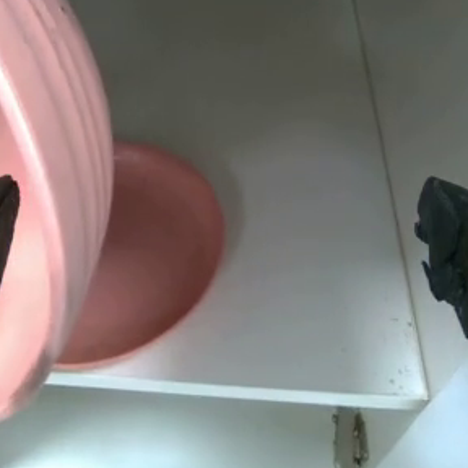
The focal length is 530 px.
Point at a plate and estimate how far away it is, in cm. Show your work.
Location: (156, 239)
Edges: (127, 355), (180, 158)
Apparent span = √((180 - 127)² + (355 - 158)²) = 204 px
Physical span ≈ 12.2 cm
Distance = focal length × physical span / apparent span = 530 × 12.2 / 204 = 31.7 cm
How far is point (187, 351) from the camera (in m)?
0.279
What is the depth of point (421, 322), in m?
0.271
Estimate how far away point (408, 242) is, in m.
0.300
